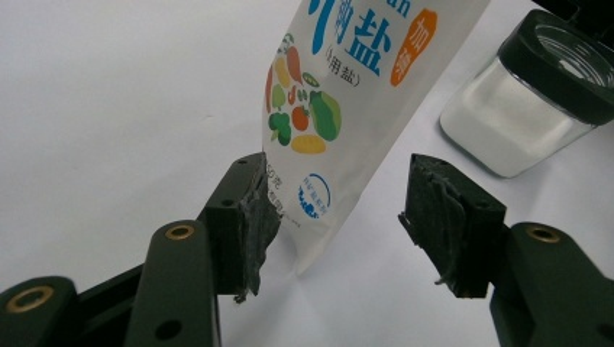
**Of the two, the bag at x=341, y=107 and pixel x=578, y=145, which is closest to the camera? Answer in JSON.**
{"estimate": "bag at x=341, y=107"}

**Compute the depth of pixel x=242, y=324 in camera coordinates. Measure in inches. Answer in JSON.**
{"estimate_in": 5.3}

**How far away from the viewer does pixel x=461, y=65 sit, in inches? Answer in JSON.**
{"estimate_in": 12.0}

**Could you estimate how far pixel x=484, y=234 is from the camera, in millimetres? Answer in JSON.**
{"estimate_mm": 75}

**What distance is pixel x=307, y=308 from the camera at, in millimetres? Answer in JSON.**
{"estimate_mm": 146}

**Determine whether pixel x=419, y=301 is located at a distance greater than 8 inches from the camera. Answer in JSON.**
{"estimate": false}

